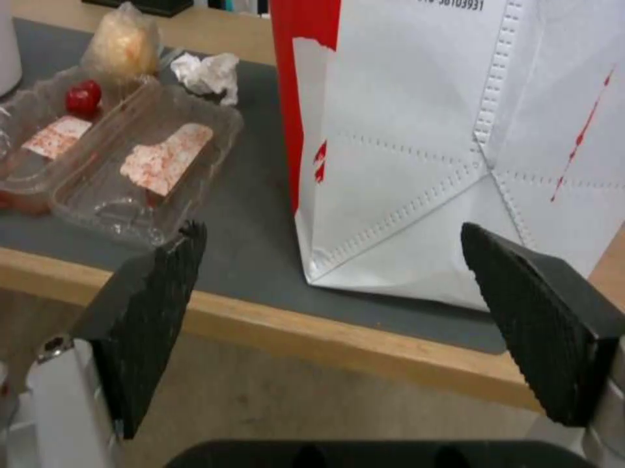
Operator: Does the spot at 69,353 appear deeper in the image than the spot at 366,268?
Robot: no
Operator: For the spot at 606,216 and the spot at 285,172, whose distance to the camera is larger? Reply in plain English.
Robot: Between the spot at 606,216 and the spot at 285,172, the more distant from the lens is the spot at 285,172.
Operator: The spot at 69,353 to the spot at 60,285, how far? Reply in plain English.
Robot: The estimated distance from the spot at 60,285 to the spot at 69,353 is 8.4 inches.
